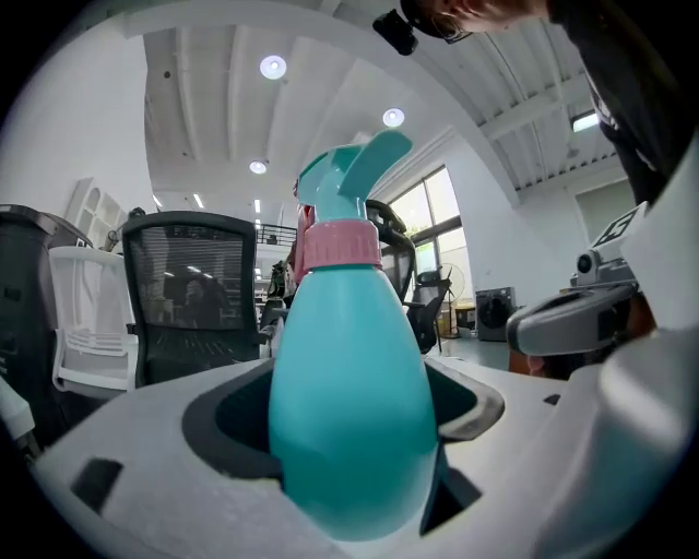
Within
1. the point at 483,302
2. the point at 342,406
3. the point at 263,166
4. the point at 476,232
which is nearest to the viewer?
the point at 342,406

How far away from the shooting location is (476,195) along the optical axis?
287.7 centimetres

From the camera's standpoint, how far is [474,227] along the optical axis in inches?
118.54

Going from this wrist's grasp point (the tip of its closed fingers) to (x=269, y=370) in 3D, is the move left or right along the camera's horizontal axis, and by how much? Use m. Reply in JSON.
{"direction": "left", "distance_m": 0.053}

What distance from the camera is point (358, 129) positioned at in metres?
3.539

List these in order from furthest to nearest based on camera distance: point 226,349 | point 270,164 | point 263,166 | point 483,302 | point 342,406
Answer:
point 270,164 > point 263,166 > point 483,302 > point 226,349 > point 342,406

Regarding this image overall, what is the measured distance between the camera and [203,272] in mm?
373

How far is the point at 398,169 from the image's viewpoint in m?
4.326

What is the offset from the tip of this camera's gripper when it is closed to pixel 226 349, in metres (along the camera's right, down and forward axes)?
(-0.405, 0.176, 0.325)

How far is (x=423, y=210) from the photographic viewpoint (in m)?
4.460

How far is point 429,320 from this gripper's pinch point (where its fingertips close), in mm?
1344

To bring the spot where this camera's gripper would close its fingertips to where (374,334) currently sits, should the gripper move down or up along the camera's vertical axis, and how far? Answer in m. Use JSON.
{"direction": "up", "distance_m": 0.027}

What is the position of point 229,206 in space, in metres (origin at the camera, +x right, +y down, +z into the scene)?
(-4.016, -2.421, 4.551)

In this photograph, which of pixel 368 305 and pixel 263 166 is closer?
pixel 368 305

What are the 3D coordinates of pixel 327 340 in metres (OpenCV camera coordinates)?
(-0.011, 0.029, 0.074)

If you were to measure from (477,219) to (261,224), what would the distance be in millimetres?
6275

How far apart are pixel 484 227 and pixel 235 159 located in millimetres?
7089

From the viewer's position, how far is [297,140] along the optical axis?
12.443 feet

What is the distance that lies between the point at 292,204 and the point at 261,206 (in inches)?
42.83

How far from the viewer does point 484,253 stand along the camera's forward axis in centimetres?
286.2

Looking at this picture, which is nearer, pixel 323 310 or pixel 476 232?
pixel 323 310

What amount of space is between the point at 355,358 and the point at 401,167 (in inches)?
219.38

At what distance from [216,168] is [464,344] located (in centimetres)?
778.5

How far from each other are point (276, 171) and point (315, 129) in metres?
2.029

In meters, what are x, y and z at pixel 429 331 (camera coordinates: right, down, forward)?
(0.646, 0.425, 1.225)

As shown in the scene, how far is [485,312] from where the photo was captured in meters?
2.338
